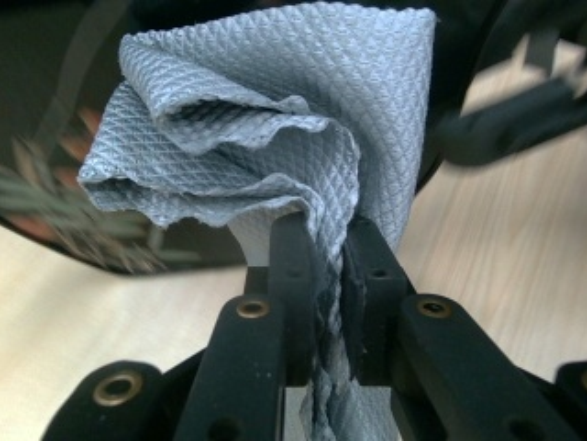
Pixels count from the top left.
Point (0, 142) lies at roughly 12.1 centimeters from the camera.
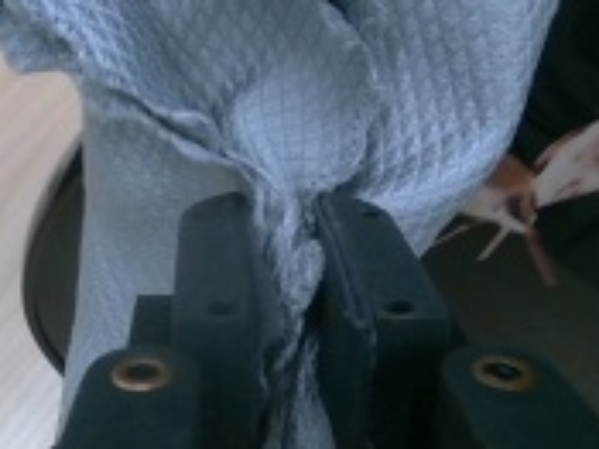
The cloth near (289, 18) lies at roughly 10.1 centimeters from the camera.
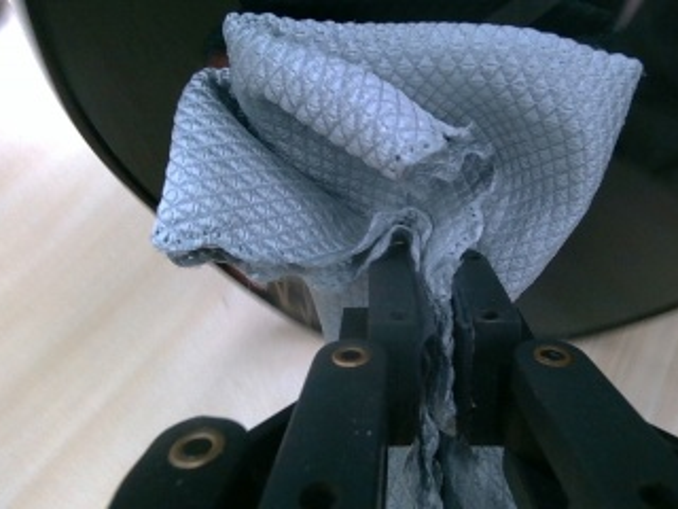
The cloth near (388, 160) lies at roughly 8.2 centimeters from the camera.
